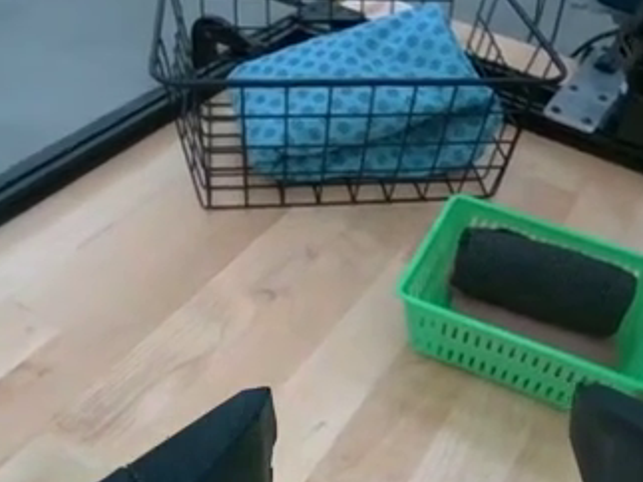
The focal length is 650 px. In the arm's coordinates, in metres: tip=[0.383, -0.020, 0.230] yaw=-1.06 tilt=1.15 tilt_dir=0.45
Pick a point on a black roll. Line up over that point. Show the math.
Black roll: pixel (544, 283)
Where the gripper would land: below the picture
Gap right in the picture: about 0.119 m
Gap up in the picture: about 0.219 m
Picture right, in the arm's axes = (cos(yaw), sin(yaw)) = (cos(-1.06), sin(-1.06)) = (0.489, -0.872)
Picture up, in the arm's axes = (-sin(yaw), cos(yaw)) = (0.872, 0.489)
Move = gap right * picture right + gap up * picture up = 0.119 * (0.489, -0.872) + 0.219 * (0.872, 0.489) = (0.249, 0.003) m
Goal = tip + move = (0.383, -0.020) + (0.249, 0.003) = (0.632, -0.017) m
Length of the move = sqrt(0.249^2 + 0.003^2) = 0.249 m
Lined up before moving (within 0.02 m)? 0.249 >= 0.02, so no
